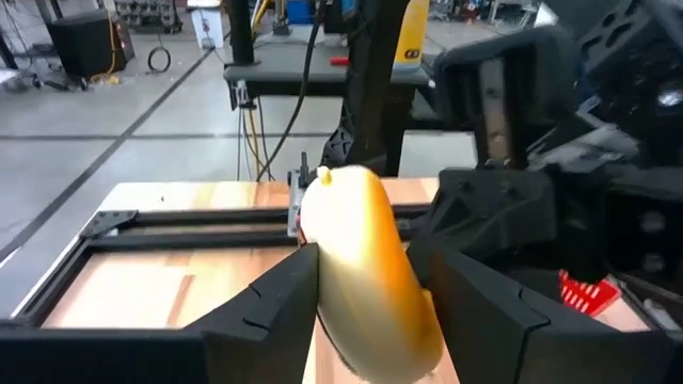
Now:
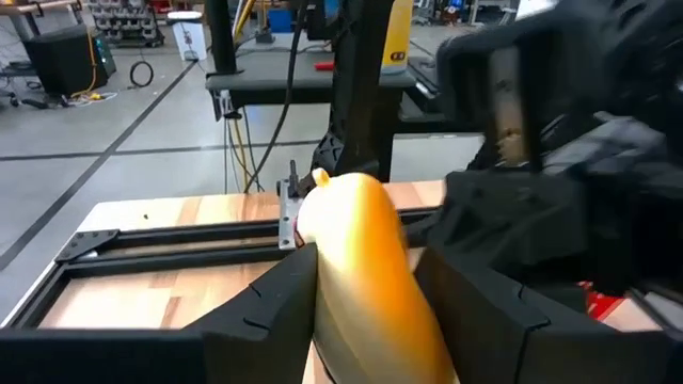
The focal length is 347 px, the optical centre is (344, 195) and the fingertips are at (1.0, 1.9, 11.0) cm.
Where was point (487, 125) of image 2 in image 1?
[477, 127]
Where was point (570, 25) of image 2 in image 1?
[544, 42]
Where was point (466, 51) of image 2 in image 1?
[459, 62]
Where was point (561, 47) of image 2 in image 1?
[537, 62]
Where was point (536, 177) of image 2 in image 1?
[515, 174]
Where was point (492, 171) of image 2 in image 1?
[480, 168]
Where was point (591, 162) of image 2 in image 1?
[569, 162]
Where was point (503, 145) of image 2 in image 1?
[491, 145]
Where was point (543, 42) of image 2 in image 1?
[526, 55]
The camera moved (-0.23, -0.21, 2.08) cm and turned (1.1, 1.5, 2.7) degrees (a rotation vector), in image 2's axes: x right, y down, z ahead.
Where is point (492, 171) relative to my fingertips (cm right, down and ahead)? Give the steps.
Match in image 1: (480, 168)
Lens distortion: small
With the camera's turn undone = (480, 168) rotated by (-1.1, -1.5, -2.7) degrees = (468, 169)
Disparity in x = 468 - 492 = -24 px
Pixels from centre = 468 - 344 = 124 px
Depth = (focal length * move right - pixels from centre * move ahead) / disparity = (347 * (-0.23) - 124 * 2.08) / (-24) = (-79.81 - 257.92) / (-24) = -337.73 / (-24) = 14.1 cm
Right of the camera = (x - centre x) * depth / focal length = (492 - 344) * 14.1 / 347 = 6.0 cm
Down from the camera = (y - centre y) * depth / focal length = (171 - 195) * 14.1 / 347 = -1.0 cm
From the fingertips = (right, down, depth) - fingertips = (6.0, -1.0, 14.1) - (1.0, 1.9, 11.0) = (5.0, -2.9, 3.1) cm
Would the fingertips close on that exact spot? no
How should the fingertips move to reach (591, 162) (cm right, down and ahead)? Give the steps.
Match in image 1: (569, 162)
Lens distortion: small
With the camera's turn undone = (569, 162) rotated by (-1.1, -1.5, -2.7) degrees = (554, 159)
Disparity in x = 554 - 591 = -37 px
Pixels from centre = 554 - 344 = 210 px
Depth = (focal length * move right - pixels from centre * move ahead) / disparity = (347 * (-0.23) - 210 * 2.08) / (-37) = (-79.81 - 436.8) / (-37) = -516.61 / (-37) = 14.0 cm
Right of the camera = (x - centre x) * depth / focal length = (591 - 344) * 14.0 / 347 = 10.0 cm
Down from the camera = (y - centre y) * depth / focal length = (162 - 195) * 14.0 / 347 = -1.3 cm
From the fingertips = (right, down, depth) - fingertips = (10.0, -1.3, 14.0) - (1.0, 1.9, 11.0) = (9.0, -3.2, 3.0) cm
Would the fingertips close on that exact spot? no
